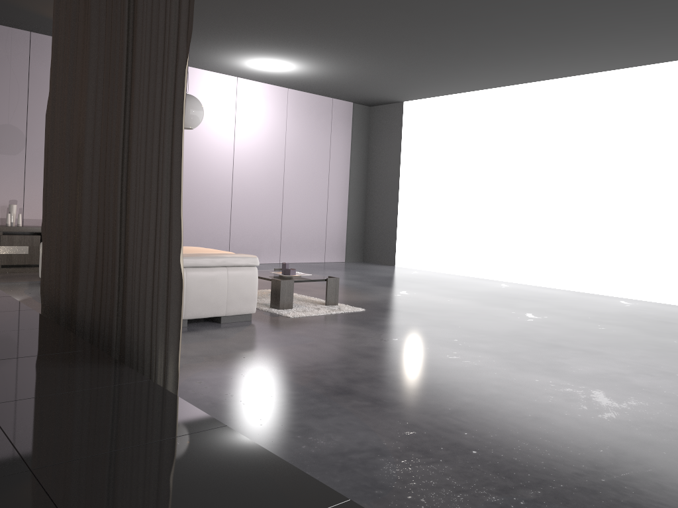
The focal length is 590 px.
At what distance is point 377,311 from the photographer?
18.3 feet

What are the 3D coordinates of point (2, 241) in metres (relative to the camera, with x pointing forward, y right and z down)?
(6.92, -3.96, 0.20)

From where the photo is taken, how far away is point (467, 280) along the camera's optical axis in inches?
350

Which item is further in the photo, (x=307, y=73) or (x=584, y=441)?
(x=307, y=73)

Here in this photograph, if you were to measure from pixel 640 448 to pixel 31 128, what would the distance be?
7.50m

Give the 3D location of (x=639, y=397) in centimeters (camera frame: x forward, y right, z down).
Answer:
(316, 162, 93)

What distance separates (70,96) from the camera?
3289mm

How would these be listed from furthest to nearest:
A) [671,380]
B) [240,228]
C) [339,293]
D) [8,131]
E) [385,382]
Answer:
1. [240,228]
2. [8,131]
3. [339,293]
4. [671,380]
5. [385,382]

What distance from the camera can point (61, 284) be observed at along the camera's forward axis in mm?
3297

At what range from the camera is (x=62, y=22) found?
3.44 metres

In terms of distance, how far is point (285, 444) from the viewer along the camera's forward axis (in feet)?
7.48

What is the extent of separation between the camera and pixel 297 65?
838 centimetres

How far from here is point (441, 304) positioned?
6.21 m

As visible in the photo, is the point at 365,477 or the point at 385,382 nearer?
the point at 365,477

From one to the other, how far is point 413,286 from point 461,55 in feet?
9.97

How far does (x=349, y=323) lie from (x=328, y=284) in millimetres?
838

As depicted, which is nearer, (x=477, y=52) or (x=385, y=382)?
(x=385, y=382)

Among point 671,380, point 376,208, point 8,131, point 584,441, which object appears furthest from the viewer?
point 376,208

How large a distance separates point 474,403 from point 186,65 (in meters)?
2.06

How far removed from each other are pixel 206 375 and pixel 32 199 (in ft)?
18.0

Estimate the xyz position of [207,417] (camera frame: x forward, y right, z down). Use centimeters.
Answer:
(169, -38, 55)

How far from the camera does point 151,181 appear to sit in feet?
7.88

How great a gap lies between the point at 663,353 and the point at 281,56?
581 centimetres
